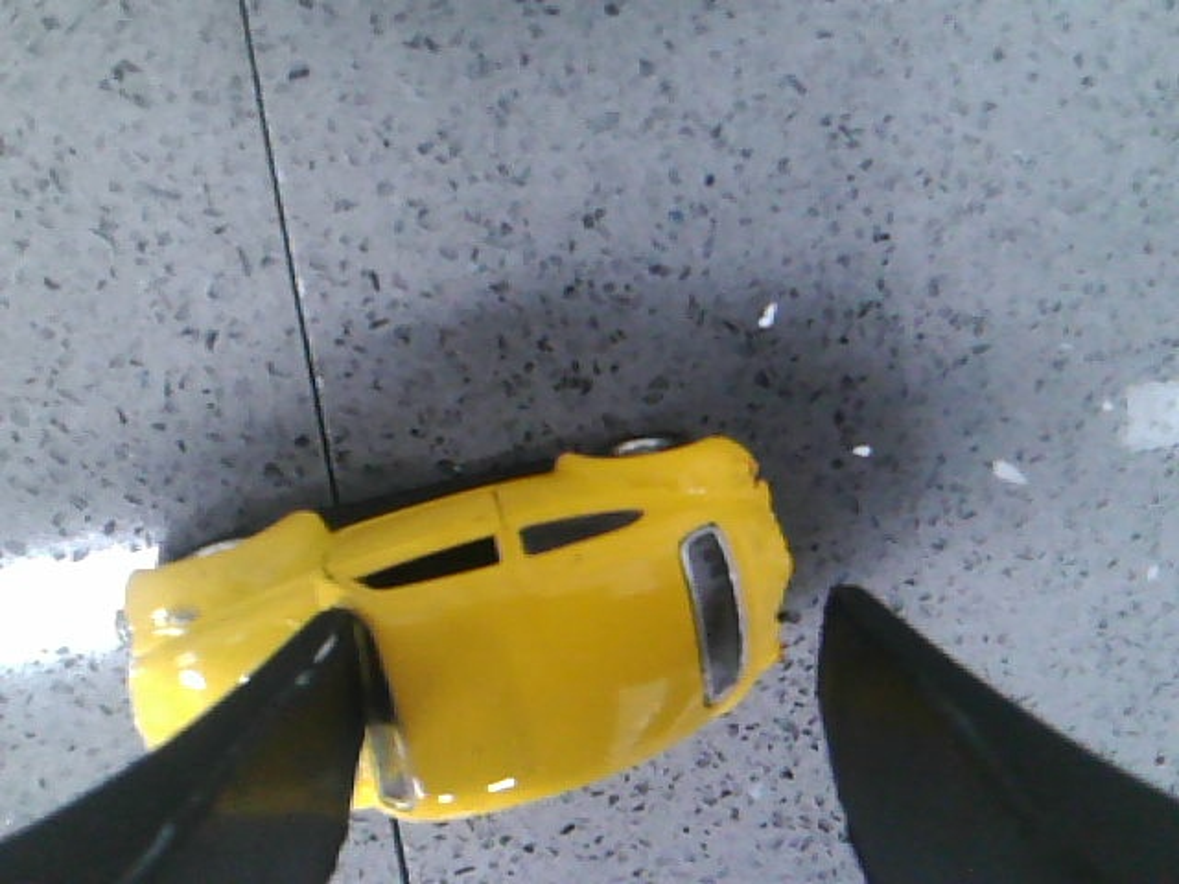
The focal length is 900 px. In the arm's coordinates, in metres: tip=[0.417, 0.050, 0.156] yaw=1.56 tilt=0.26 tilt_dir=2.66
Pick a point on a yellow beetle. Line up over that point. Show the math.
Yellow beetle: at (571, 616)
Spot straight below the gripper: (607, 669)
Gap right in the picture ~ -0.005 m
Gap up in the picture ~ 0.007 m
Picture right, in the arm's axes = (cos(yaw), sin(yaw)) = (cos(1.56), sin(1.56)) = (0.011, 1.000)
Picture up, in the arm's axes = (-sin(yaw), cos(yaw)) = (-1.000, 0.011)
Move = gap right * picture right + gap up * picture up = -0.005 * (0.011, 1.000) + 0.007 * (-1.000, 0.011) = (-0.007, -0.005) m
Goal = tip + move = (0.417, 0.050) + (-0.007, -0.005) = (0.410, 0.045) m
Distance to move = sqrt((-0.007)**2 + (-0.005)**2) = 0.009 m
Lined up to begin with (within 0.02 m)? 0.009 < 0.02, so yes
